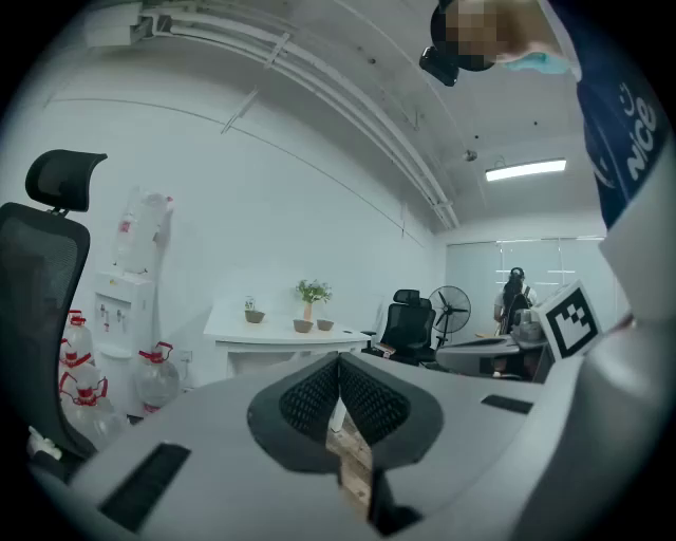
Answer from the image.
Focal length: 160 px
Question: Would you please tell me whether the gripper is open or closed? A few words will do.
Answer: Closed, with the fingertips touching.

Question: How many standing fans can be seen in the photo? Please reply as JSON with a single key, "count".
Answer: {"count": 1}

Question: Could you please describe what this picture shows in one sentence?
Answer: A fisheye view from a gripper shows a white-walled office with desks, black mesh chairs, a water dispenser with large bottles, a standing fan, a green plant, and two people, one of them leaning in close at the upper right.

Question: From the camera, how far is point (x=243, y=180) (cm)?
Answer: 102 cm

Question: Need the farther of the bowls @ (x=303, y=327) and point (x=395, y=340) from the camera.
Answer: point (x=395, y=340)

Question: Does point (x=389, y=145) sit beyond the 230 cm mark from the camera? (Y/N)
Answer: N

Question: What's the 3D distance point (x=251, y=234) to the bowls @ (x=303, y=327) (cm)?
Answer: 79 cm

